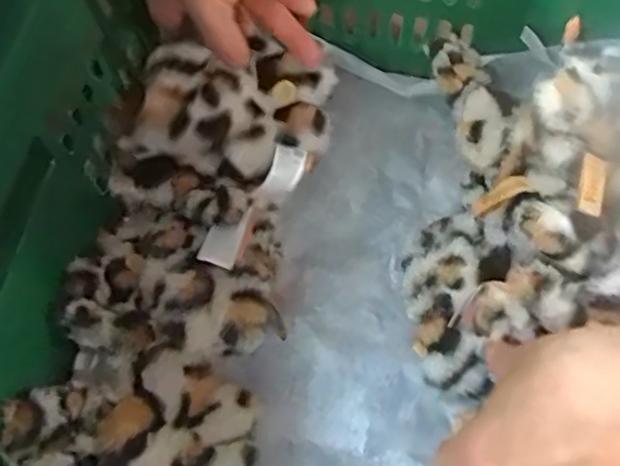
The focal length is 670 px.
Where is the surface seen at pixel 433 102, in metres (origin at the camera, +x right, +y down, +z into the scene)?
(0.082, -0.087, 0.435)

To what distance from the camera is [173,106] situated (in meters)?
0.37

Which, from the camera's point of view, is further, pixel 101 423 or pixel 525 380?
pixel 101 423

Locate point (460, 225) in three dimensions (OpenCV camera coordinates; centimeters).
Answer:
(8.8, -0.4, 38.3)

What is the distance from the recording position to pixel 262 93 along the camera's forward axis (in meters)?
0.39

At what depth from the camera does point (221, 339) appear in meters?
0.35

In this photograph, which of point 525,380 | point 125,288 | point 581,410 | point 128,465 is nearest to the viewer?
point 581,410

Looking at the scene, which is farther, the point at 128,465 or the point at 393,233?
the point at 393,233

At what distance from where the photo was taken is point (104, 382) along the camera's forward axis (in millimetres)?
353

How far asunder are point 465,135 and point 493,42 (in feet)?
0.27

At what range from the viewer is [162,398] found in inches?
13.63

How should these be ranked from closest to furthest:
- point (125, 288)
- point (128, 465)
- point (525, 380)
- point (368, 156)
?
point (525, 380) < point (128, 465) < point (125, 288) < point (368, 156)

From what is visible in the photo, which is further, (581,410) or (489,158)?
(489,158)

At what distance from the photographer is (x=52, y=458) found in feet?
1.08

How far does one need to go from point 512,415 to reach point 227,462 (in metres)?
0.16

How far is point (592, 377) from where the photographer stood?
0.699 feet

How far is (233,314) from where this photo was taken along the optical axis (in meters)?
0.34

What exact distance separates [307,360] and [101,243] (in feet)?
0.44

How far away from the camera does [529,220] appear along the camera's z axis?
313mm

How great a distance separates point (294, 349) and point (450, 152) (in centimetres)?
16.4

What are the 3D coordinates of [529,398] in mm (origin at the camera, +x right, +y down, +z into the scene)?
(78, 59, 234)

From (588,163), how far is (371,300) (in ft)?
0.47

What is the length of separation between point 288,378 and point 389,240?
9.7 cm
